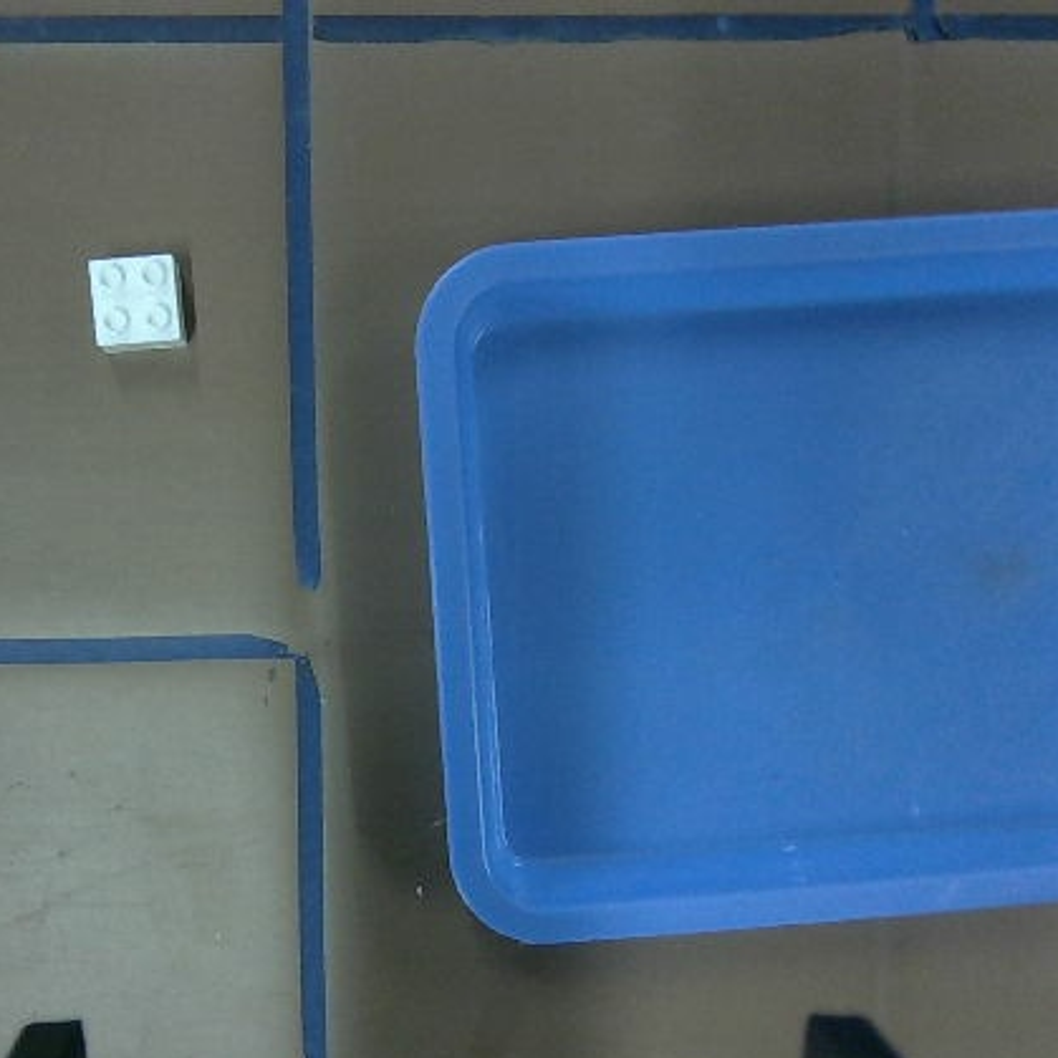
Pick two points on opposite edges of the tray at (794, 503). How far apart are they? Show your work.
Real size ~ 26.3 cm
Edges: (785, 229), (829, 919)
Size in pixels = sqrt((829 - 785)**2 + (919 - 229)**2) = 691 px
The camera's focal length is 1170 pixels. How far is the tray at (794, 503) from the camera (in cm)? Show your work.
Distance = focal length * real size / size in pixels = 1170 * 26.3 / 691 = 44.5 cm
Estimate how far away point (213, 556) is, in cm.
46.9
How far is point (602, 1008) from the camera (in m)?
0.488
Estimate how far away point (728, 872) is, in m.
0.471
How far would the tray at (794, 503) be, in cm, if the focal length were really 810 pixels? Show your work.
Distance = focal length * real size / size in pixels = 810 * 26.3 / 691 = 30.8 cm
